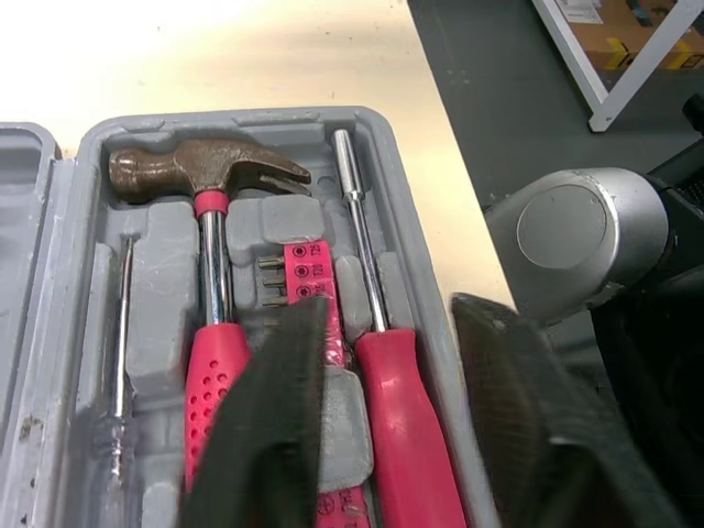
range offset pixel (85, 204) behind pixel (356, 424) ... 2 cm
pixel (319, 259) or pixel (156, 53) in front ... Pixel (319, 259)
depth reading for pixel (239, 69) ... 20 cm
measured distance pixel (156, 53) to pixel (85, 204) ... 10 cm
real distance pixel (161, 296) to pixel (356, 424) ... 7 cm
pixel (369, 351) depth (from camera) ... 13 cm
